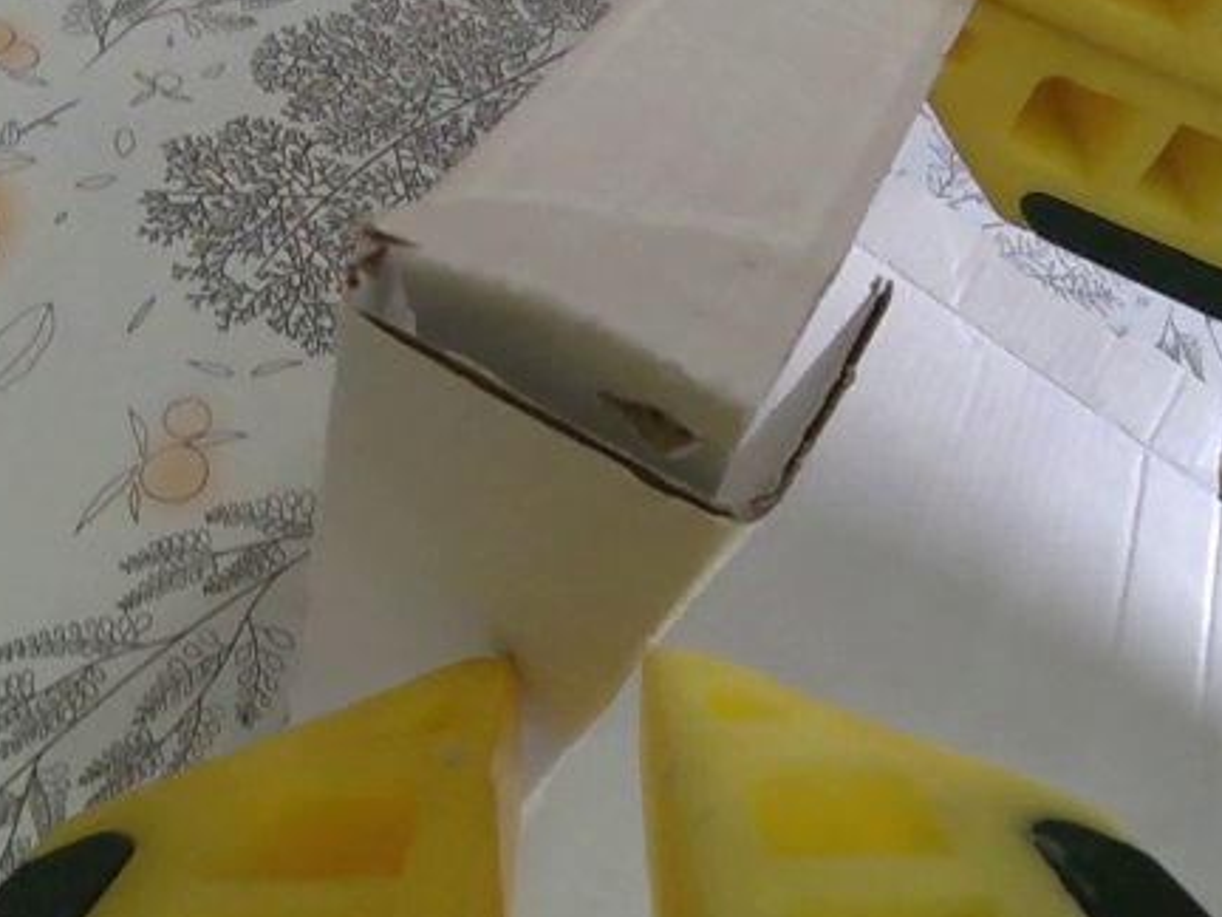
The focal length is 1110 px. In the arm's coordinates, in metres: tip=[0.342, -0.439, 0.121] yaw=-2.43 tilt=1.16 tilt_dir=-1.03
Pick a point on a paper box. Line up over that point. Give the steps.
Paper box: pixel (637, 230)
Spot straight below the gripper: (582, 708)
Gap right in the image ≈ -0.009 m, after correcting for the viewing angle (in raw pixels, the point is right of the landing spot)
Gap up in the image ≈ 0.020 m
Image right, in the arm's axes = (cos(yaw), sin(yaw)) = (cos(-2.43), sin(-2.43)) = (-0.757, -0.653)
Image up, in the arm's axes = (-sin(yaw), cos(yaw)) = (0.653, -0.757)
Move = gap right × image right + gap up × image up = -0.009 × (-0.757, -0.653) + 0.020 × (0.653, -0.757) = (0.020, -0.009) m
New position = tip + move = (0.342, -0.439) + (0.020, -0.009) = (0.362, -0.448) m
Length of the move = √(0.020² + (-0.009)²) = 0.022 m
Lined up before moving (within 0.02 m)? 0.022 ≥ 0.02, so no
